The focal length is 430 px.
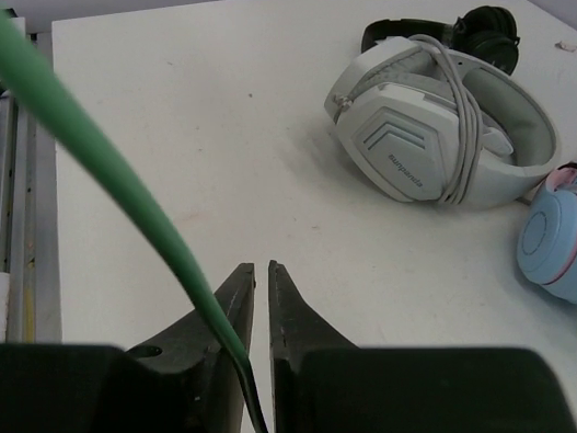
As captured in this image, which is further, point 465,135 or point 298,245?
point 298,245

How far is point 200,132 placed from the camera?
0.437 meters

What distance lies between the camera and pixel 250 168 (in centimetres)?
40.5

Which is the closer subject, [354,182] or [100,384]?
[100,384]

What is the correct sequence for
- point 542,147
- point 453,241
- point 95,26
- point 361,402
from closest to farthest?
1. point 361,402
2. point 453,241
3. point 542,147
4. point 95,26

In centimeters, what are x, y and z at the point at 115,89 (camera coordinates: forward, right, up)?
(48.3, -19.6, 14.4)

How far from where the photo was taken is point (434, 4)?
0.658 metres

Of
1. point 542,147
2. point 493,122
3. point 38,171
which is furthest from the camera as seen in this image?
point 493,122

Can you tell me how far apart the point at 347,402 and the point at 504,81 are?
47.7 cm

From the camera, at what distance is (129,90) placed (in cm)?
48.2

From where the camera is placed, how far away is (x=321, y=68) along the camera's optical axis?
527 mm

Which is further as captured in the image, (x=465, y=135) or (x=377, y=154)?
(x=377, y=154)

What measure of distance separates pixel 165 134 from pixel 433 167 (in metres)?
0.260

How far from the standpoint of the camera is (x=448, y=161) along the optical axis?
32.6 cm

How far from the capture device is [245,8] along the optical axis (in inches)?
24.71

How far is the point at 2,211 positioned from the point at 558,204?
44.0 cm

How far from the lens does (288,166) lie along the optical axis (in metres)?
0.409

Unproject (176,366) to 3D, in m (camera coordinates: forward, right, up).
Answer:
(0.063, -0.017, -0.023)

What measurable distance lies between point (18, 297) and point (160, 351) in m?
0.296

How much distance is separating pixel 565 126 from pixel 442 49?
203 mm

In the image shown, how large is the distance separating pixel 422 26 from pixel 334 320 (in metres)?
0.441

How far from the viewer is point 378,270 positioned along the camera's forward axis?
1.098ft

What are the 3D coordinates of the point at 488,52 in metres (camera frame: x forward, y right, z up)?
(0.455, 0.210, 0.172)
